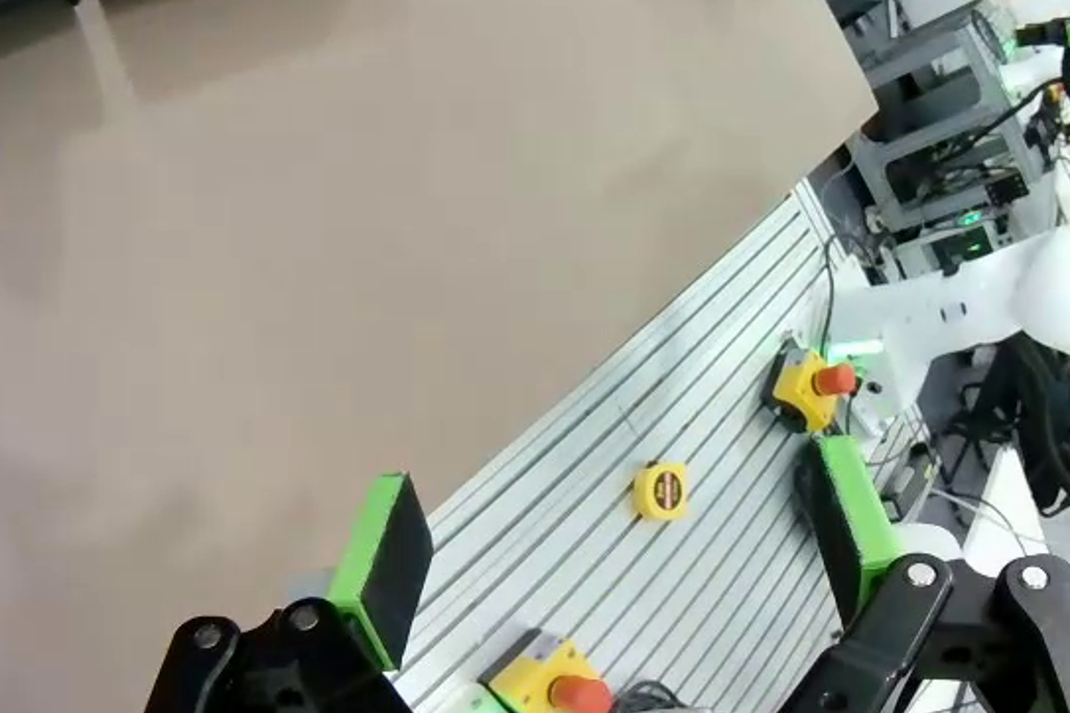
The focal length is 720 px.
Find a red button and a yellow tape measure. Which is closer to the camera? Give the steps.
Red button: at (842, 379), depth ≈ 81.5 cm
Yellow tape measure: at (661, 489), depth ≈ 70.3 cm
Compare the depths: 70.3 < 81.5
Closer to the camera: yellow tape measure
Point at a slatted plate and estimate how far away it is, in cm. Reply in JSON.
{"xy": [623, 436], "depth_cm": 71.2}
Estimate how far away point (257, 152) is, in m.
0.40
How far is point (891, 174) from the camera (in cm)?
269.0
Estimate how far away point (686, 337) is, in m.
0.80
